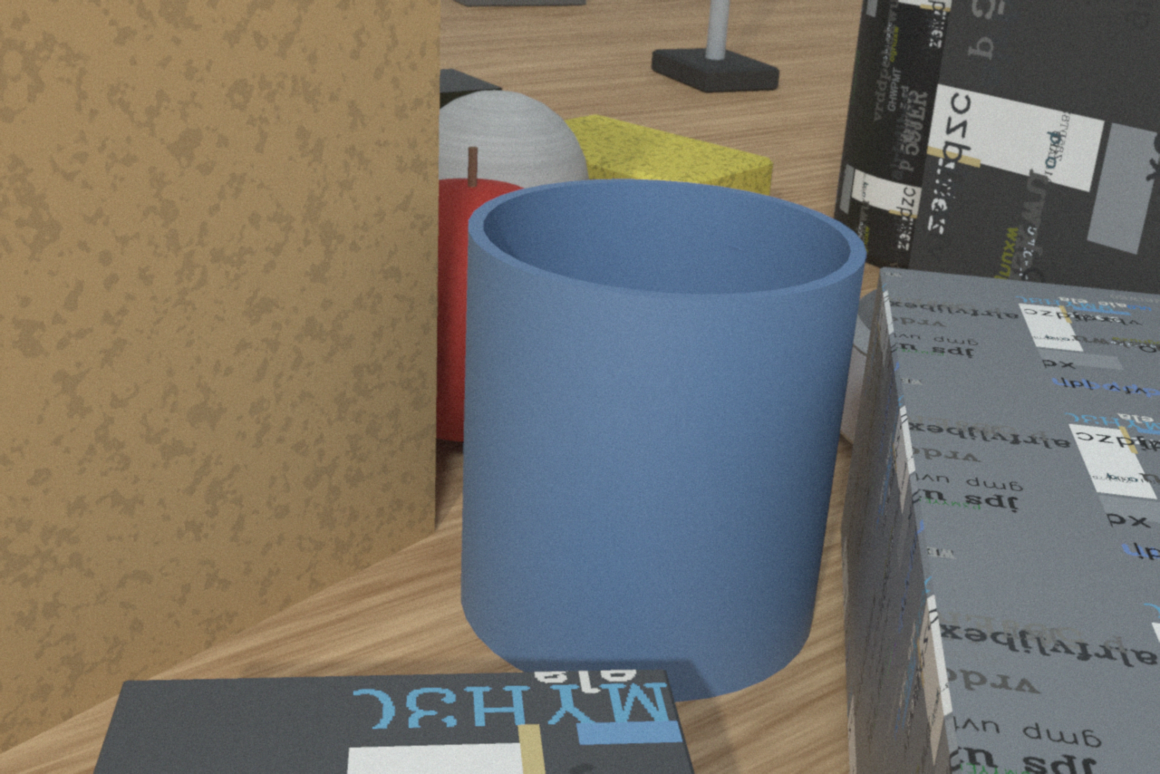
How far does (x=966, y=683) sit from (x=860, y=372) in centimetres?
20.9

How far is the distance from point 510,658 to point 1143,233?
24.1 centimetres

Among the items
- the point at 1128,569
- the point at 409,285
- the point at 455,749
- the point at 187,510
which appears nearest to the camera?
the point at 1128,569

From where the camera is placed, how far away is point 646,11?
114.1 centimetres

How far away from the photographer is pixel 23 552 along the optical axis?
0.232 meters

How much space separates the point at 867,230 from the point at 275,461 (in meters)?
0.312

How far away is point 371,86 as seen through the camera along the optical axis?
0.862ft

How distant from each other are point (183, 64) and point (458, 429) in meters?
0.138

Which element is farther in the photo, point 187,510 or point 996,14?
point 996,14

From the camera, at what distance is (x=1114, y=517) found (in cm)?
19.9

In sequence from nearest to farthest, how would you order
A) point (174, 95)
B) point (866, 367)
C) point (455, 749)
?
point (455, 749) < point (174, 95) < point (866, 367)

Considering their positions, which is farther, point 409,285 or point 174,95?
point 409,285

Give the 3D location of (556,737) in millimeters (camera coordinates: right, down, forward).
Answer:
(-4, 55, 211)

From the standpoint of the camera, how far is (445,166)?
45.5 cm

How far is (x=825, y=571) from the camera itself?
0.314 m

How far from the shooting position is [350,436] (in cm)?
28.8

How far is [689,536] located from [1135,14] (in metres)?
0.235

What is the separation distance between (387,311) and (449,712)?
0.100m

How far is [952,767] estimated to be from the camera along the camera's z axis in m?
0.146

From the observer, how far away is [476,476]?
0.885ft

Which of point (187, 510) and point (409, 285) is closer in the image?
point (187, 510)

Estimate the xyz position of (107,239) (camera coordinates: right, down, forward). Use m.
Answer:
(-0.080, -0.025, 0.227)

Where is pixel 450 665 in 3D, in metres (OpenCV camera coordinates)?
(-0.026, 0.057, 0.272)
